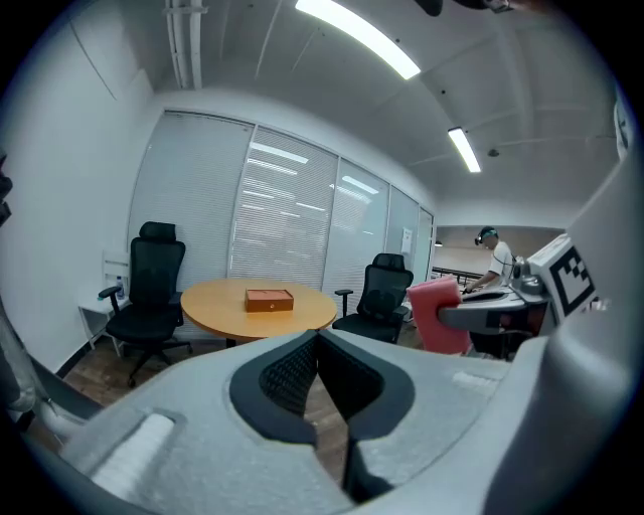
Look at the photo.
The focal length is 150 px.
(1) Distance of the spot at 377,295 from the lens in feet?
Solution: 5.2 ft
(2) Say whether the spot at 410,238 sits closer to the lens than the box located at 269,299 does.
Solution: no
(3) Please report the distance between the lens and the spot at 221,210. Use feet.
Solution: 4.4 ft
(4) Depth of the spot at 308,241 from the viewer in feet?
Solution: 6.0 ft
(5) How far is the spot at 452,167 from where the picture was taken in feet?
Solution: 9.7 ft
